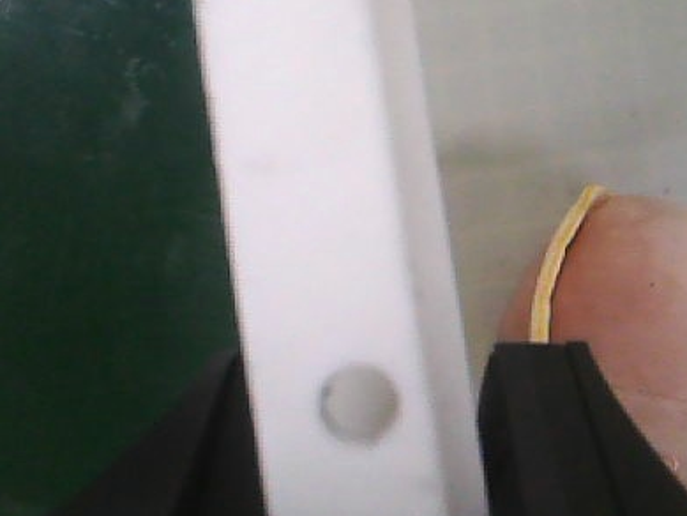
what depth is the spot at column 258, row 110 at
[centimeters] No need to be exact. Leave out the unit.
7
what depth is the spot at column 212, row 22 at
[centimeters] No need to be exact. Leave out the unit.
7
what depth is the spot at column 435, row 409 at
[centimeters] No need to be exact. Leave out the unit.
7
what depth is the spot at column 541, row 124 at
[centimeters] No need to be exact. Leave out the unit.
29
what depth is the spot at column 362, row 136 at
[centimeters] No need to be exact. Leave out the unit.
7
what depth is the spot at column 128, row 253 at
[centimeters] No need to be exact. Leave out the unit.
30
